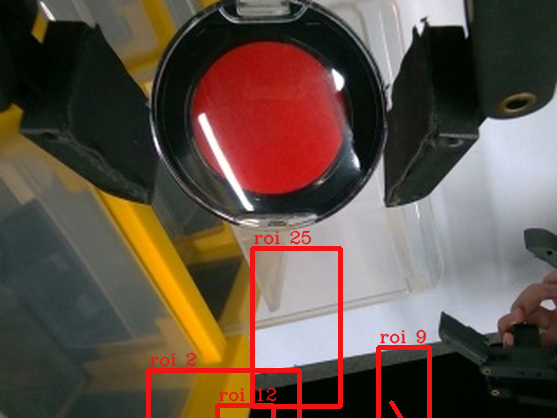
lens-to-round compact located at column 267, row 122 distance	3.3 inches
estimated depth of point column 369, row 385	51.2 inches
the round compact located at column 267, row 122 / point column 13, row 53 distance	1.8 inches
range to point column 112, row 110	3.1 inches
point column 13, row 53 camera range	2.6 inches
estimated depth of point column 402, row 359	51.9 inches
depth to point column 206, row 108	3.3 inches
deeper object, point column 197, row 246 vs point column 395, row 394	point column 395, row 394
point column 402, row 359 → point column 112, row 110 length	56.8 inches
